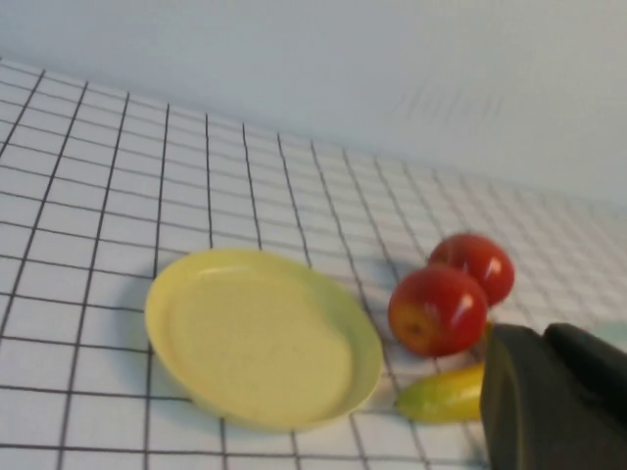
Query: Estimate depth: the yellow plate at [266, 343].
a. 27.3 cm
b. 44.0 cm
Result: b
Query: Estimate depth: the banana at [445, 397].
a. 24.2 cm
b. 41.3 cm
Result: b
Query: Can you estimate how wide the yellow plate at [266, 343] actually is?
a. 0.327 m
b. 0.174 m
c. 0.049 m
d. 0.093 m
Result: b
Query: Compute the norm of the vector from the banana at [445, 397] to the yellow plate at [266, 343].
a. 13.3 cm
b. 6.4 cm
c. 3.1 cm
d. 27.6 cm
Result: a
